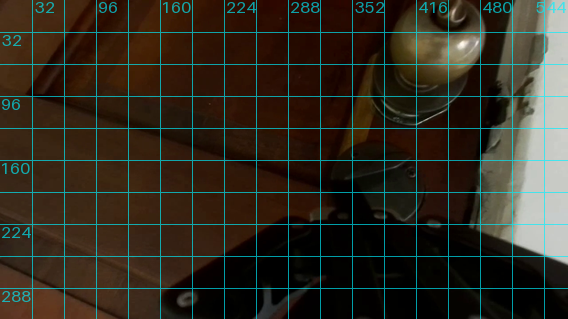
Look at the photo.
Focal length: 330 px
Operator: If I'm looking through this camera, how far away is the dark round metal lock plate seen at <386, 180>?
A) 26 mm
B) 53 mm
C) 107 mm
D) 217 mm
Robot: D
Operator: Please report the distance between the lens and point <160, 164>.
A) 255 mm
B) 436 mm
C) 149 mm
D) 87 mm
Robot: A
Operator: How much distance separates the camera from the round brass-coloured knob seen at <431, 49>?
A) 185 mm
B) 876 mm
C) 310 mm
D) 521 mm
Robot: A
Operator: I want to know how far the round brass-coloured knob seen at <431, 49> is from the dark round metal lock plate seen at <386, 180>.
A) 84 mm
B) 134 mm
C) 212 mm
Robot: A
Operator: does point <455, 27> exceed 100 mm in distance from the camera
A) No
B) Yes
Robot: B
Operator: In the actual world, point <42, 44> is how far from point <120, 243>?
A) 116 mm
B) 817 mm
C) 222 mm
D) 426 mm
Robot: C
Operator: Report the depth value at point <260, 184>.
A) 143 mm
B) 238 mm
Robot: B
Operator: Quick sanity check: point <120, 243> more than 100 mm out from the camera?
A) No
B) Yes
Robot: B
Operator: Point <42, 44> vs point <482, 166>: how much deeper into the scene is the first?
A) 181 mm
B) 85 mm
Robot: B
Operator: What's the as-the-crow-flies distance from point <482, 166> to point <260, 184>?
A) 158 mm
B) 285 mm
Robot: A
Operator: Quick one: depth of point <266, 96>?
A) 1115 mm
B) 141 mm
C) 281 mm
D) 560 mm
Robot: C
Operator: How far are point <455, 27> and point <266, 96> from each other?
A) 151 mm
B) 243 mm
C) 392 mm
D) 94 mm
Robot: A
